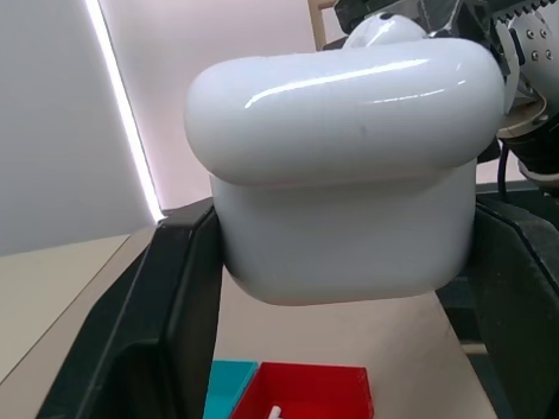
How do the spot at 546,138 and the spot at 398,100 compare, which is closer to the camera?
Going with the spot at 398,100.
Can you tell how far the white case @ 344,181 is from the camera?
77 mm.
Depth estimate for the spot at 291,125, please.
It's 70 mm away.
